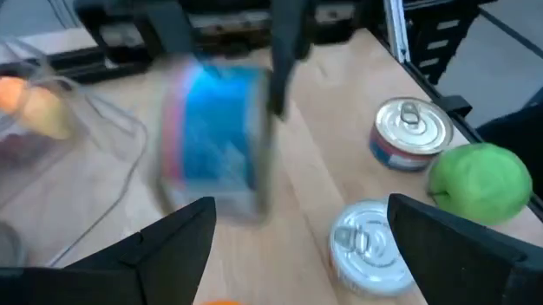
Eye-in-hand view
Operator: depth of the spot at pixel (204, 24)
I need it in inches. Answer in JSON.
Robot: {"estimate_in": 7.7}
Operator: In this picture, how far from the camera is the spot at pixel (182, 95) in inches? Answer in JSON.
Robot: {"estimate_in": 4.6}
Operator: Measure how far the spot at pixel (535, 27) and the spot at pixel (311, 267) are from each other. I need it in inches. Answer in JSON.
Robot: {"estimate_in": 99.2}
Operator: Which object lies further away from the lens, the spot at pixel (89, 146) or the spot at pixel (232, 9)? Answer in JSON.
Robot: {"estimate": "spot at pixel (89, 146)"}
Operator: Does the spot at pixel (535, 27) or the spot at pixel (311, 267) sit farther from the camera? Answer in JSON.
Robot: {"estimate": "spot at pixel (535, 27)"}
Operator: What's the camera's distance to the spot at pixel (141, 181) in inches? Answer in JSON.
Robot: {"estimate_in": 13.0}
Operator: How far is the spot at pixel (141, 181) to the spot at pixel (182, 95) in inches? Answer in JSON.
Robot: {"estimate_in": 9.9}
